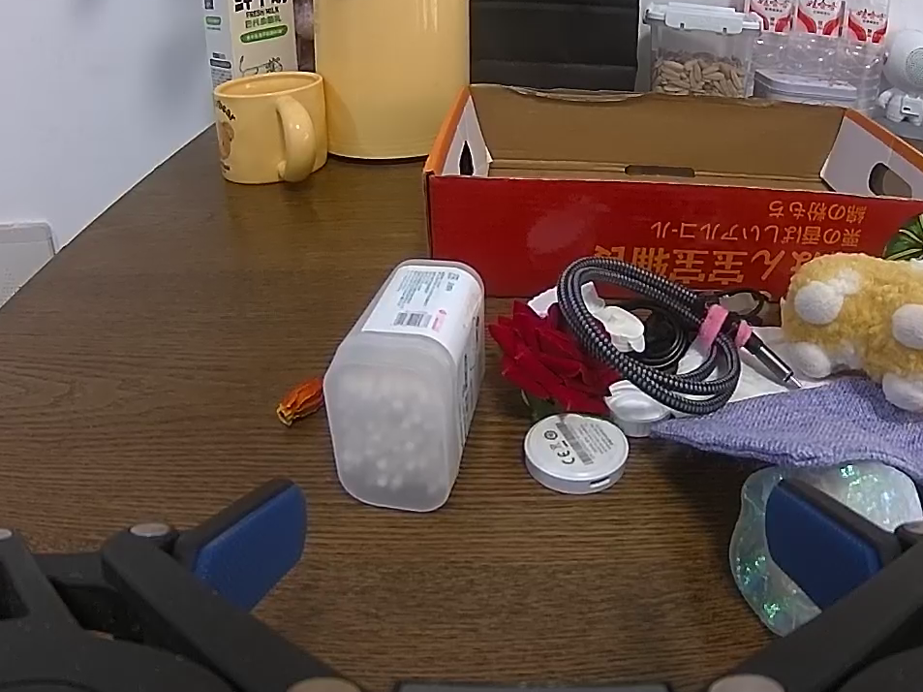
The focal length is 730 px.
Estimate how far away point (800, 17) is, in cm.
73.5
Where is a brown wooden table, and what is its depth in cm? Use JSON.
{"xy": [156, 339], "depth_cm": 35.0}
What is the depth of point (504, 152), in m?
0.578
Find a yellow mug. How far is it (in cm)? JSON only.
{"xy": [272, 126], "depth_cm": 52.6}
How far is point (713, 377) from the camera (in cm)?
29.6
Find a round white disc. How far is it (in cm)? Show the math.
Pixel: (577, 453)
Opposite edges: (523, 454), (628, 454)
Apparent span = 628 - 523 = 105 px
True span ~ 4.0 cm
Depth = focal length * true span / apparent span = 730 * 4.0 / 105 = 27.8 cm
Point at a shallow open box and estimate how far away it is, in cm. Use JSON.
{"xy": [698, 242], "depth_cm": 37.5}
